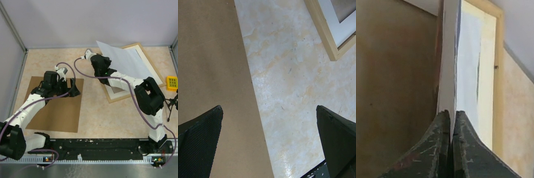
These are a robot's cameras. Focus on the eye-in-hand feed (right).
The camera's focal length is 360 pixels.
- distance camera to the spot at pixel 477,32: 48.4 centimeters
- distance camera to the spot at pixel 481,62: 49.2 centimeters
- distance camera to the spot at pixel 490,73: 50.9 centimeters
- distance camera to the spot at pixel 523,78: 61.8 centimeters
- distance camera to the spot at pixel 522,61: 64.6 centimeters
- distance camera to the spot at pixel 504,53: 56.3 centimeters
